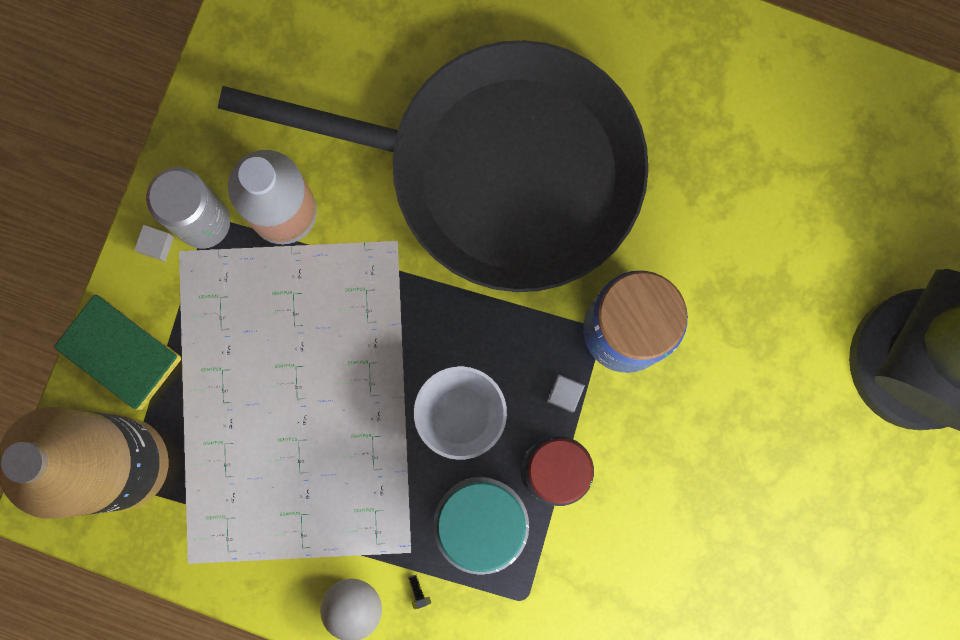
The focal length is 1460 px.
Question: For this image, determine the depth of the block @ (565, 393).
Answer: 1.4 m

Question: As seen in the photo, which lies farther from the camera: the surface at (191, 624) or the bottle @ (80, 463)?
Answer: the surface at (191, 624)

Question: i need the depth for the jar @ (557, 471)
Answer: 1.2 m

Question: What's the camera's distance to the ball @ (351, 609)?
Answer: 1.3 m

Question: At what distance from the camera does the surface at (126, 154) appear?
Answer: 2.1 m

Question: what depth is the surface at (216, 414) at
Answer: 1.4 m

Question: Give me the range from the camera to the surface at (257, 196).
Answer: 1.3 m

